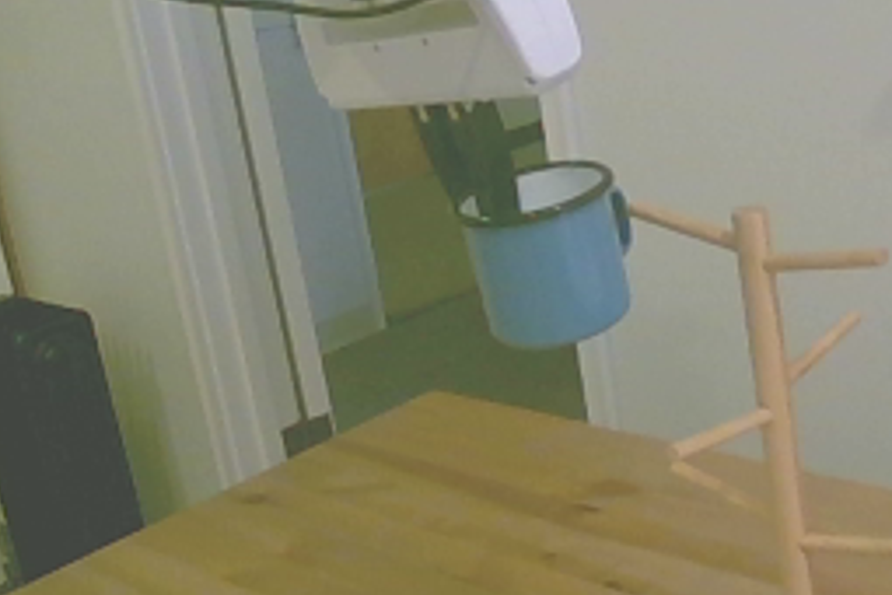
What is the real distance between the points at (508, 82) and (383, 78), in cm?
10.6
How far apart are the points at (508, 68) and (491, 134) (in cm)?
7.8
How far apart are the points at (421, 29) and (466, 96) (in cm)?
4.2
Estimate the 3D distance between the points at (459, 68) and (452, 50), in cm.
1.0
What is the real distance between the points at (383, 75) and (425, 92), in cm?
3.4
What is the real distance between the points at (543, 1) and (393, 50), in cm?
11.0
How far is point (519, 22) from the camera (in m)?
0.661
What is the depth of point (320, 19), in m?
0.775
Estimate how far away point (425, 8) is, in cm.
70.7
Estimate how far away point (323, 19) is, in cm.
77.6
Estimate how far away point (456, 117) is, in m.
0.740
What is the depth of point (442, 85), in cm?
72.3
